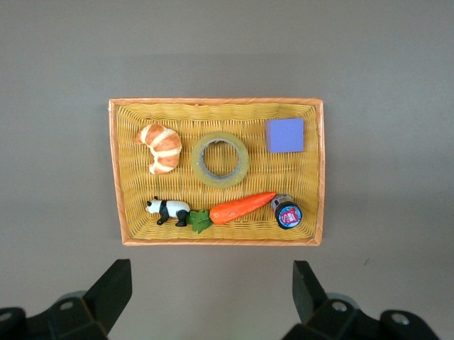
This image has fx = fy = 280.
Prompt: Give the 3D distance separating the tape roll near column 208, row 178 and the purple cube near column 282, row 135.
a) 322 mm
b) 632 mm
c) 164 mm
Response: c) 164 mm

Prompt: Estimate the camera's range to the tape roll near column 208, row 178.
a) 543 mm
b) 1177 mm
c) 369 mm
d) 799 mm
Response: a) 543 mm

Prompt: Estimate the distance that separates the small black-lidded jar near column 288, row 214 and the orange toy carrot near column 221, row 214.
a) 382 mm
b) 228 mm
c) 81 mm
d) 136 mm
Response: d) 136 mm

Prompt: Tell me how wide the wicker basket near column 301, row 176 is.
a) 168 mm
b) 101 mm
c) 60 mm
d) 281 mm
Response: d) 281 mm

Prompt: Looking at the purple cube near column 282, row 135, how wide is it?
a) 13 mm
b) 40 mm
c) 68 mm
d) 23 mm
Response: c) 68 mm

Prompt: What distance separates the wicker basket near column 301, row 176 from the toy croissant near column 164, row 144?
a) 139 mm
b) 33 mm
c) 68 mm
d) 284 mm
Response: d) 284 mm

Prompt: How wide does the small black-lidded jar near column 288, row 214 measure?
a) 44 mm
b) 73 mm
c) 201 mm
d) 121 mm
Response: a) 44 mm

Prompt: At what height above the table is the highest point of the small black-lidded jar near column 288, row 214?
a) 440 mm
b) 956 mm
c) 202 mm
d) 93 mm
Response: d) 93 mm

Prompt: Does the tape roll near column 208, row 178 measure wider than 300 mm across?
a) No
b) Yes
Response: a) No

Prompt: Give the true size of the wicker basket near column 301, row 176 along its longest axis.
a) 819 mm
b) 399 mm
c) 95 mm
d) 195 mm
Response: b) 399 mm

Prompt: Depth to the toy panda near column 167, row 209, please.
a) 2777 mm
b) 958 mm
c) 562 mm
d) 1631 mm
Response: c) 562 mm

